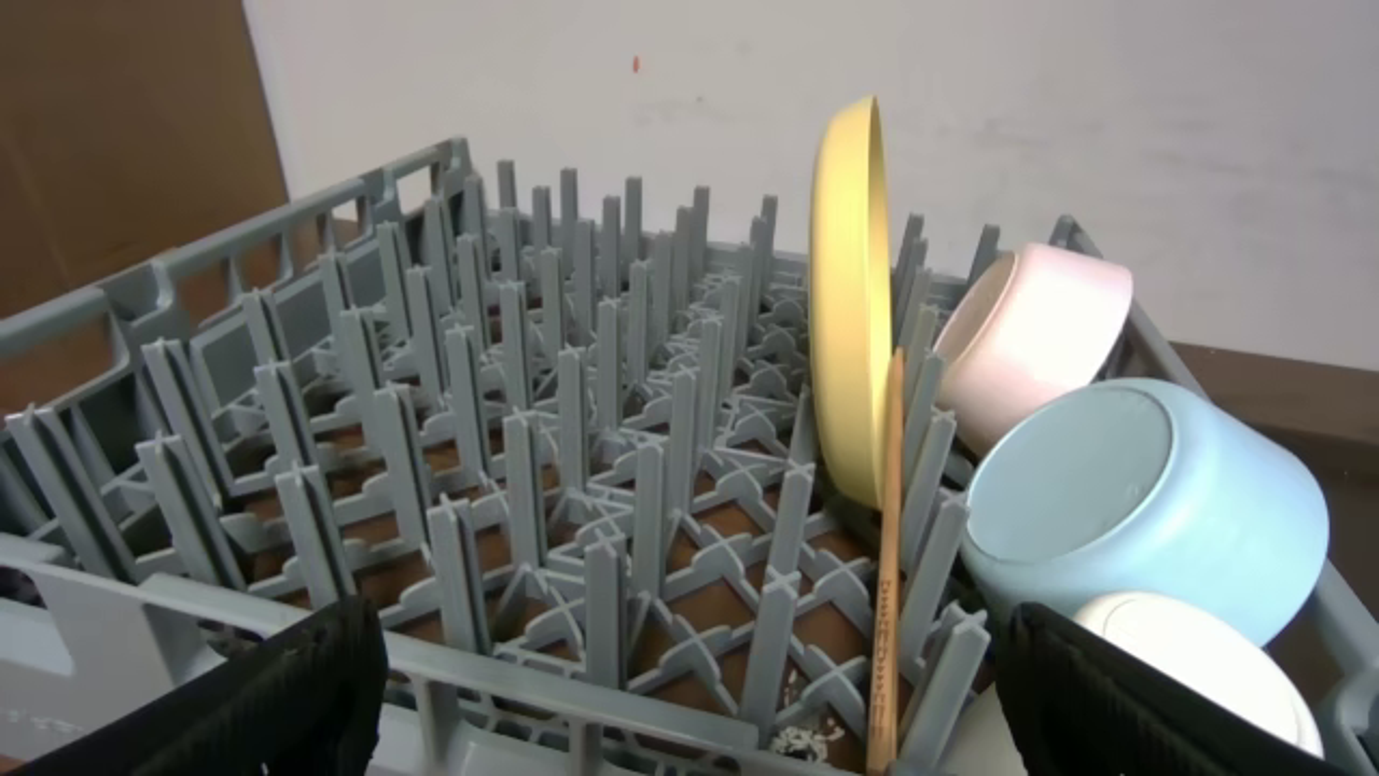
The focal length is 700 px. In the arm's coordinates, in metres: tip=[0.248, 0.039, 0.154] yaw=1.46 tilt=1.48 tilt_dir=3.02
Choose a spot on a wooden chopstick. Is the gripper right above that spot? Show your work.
Wooden chopstick: at (884, 563)
Spot straight below the gripper: below the picture
Offset right in the picture: about 0.083 m
Offset up in the picture: about 0.133 m
Picture right, in the arm's axes = (cos(yaw), sin(yaw)) = (cos(1.46), sin(1.46)) = (0.111, 0.994)
Picture up, in the arm's axes = (-sin(yaw), cos(yaw)) = (-0.994, 0.111)
Move = offset right * picture right + offset up * picture up = 0.083 * (0.111, 0.994) + 0.133 * (-0.994, 0.111) = (-0.123, 0.097) m
Target = tip + move = (0.248, 0.039) + (-0.123, 0.097) = (0.125, 0.136) m
Length of the move = sqrt((-0.123)^2 + 0.097^2) = 0.157 m
Lined up (within 0.02 m)? 0.157 >= 0.02, so no
